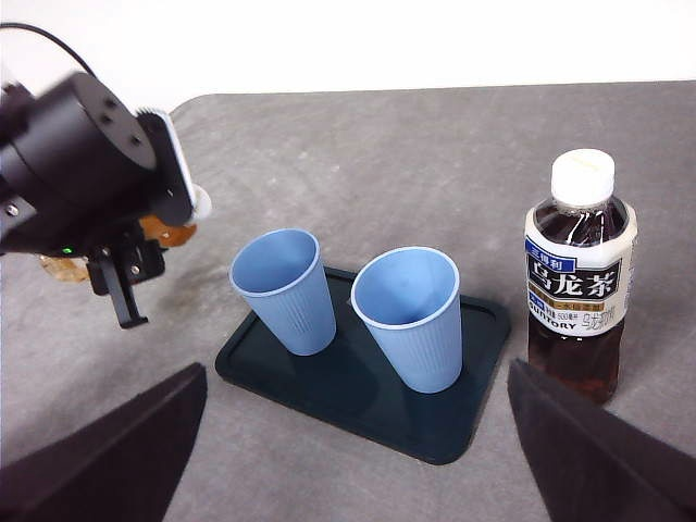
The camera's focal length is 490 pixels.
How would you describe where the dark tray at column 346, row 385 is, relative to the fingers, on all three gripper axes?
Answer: left 0.010 metres, down 0.195 metres, forward 0.268 metres
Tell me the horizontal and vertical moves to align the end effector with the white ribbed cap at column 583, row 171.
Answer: right 0.119 metres, up 0.022 metres
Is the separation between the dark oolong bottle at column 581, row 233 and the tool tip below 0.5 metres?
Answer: yep
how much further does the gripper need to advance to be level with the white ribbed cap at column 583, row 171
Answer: around 0.155 metres
